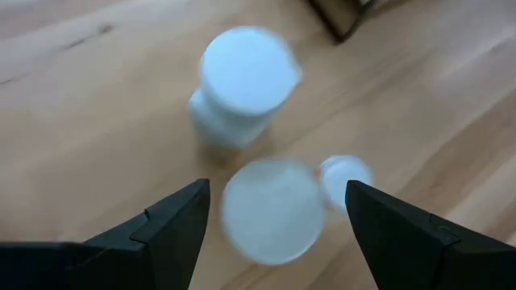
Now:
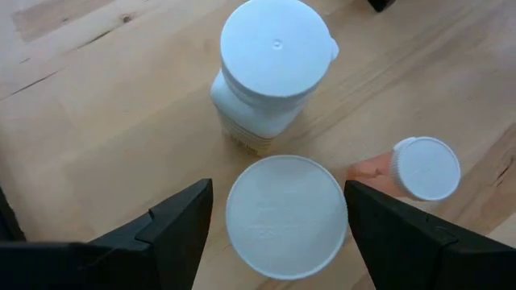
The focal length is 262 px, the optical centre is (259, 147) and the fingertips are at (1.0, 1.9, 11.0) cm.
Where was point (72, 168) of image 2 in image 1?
[42, 168]
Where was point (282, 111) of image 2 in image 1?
[252, 124]
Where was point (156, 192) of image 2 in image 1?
[131, 193]
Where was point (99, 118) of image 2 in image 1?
[74, 121]
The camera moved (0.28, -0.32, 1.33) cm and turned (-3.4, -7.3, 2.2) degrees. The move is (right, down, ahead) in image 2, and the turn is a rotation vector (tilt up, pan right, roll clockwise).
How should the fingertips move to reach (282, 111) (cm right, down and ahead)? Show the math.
In image 1: (252, 124)
Lens distortion: small
Corrected for the turn = (252, 124) rotated by (3.4, 7.3, -2.2) degrees = (284, 108)
Parallax in y = 108 - 111 = -3 px, too small to triangulate
Depth by eye: about 10.1 cm
Right of the camera = (x - centre x) * depth / focal length = (282 - 259) * 10.1 / 262 = 0.9 cm
Down from the camera = (y - centre y) * depth / focal length = (111 - 147) * 10.1 / 262 = -1.4 cm
Offset = (right, down, depth) - fingertips = (0.9, -1.4, 10.1) - (1.0, 1.9, 11.0) = (-0.1, -3.3, -0.9) cm
Would closing now pinch that exact spot? no
